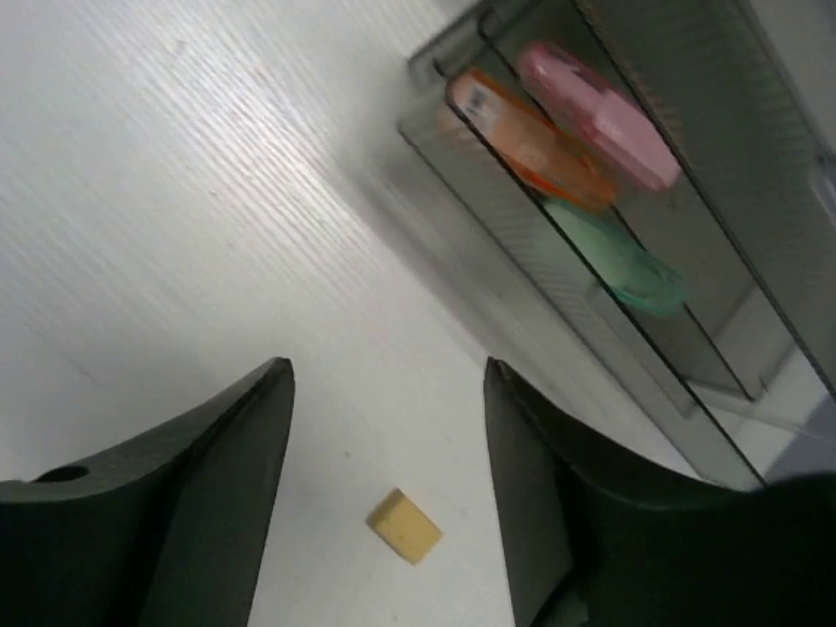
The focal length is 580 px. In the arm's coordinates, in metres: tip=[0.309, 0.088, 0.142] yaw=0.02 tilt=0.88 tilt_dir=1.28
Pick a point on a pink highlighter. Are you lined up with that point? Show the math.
Pink highlighter: pixel (600, 113)
Going straight down, the gripper lands at: (301, 323)
Error right in the image: about 0.108 m
Error up in the image: about 0.090 m
Image right, in the arm's axes = (cos(yaw), sin(yaw)) = (cos(0.02), sin(0.02)) = (1.000, 0.020)
Image up, in the arm's axes = (-sin(yaw), cos(yaw)) = (-0.020, 1.000)
Move = error right * image right + error up * image up = 0.108 * (1.000, 0.020) + 0.090 * (-0.020, 1.000) = (0.106, 0.092) m
Goal = tip + move = (0.309, 0.088) + (0.106, 0.092) = (0.415, 0.180) m
Distance to move = sqrt(0.106^2 + 0.092^2) = 0.140 m
Lined up (within 0.02 m)? 0.140 >= 0.02, so no
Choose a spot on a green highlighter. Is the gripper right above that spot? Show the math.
Green highlighter: pixel (619, 273)
Going straight down, the gripper lands at: (301, 323)
Error right in the image: about 0.124 m
Error up in the image: about 0.026 m
Image right, in the arm's axes = (cos(yaw), sin(yaw)) = (cos(0.02), sin(0.02)) = (1.000, 0.020)
Image up, in the arm's axes = (-sin(yaw), cos(yaw)) = (-0.020, 1.000)
Move = error right * image right + error up * image up = 0.124 * (1.000, 0.020) + 0.026 * (-0.020, 1.000) = (0.123, 0.028) m
Goal = tip + move = (0.309, 0.088) + (0.123, 0.028) = (0.432, 0.116) m
Distance to move = sqrt(0.123^2 + 0.028^2) = 0.126 m
Lined up (within 0.02 m)? 0.126 >= 0.02, so no
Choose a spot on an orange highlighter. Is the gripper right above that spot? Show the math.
Orange highlighter: pixel (529, 138)
Going straight down, the gripper lands at: (301, 323)
Error right in the image: about 0.076 m
Error up in the image: about 0.078 m
Image right, in the arm's axes = (cos(yaw), sin(yaw)) = (cos(0.02), sin(0.02)) = (1.000, 0.020)
Image up, in the arm's axes = (-sin(yaw), cos(yaw)) = (-0.020, 1.000)
Move = error right * image right + error up * image up = 0.076 * (1.000, 0.020) + 0.078 * (-0.020, 1.000) = (0.074, 0.080) m
Goal = tip + move = (0.309, 0.088) + (0.074, 0.080) = (0.383, 0.168) m
Distance to move = sqrt(0.074^2 + 0.080^2) = 0.109 m
Lined up (within 0.02 m)? 0.109 >= 0.02, so no
